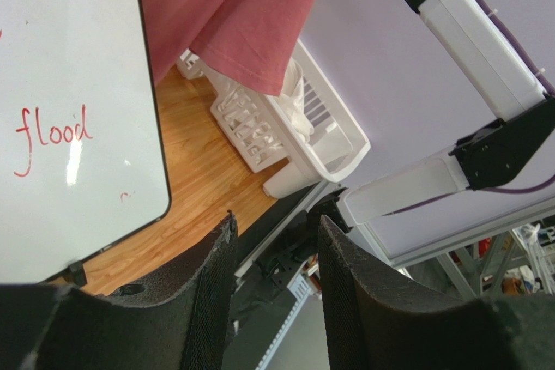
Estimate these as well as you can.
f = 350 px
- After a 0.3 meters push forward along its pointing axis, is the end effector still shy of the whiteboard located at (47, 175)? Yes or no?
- no
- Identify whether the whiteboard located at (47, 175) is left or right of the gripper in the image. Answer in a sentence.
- The side of the gripper that the whiteboard located at (47, 175) is on is the left.
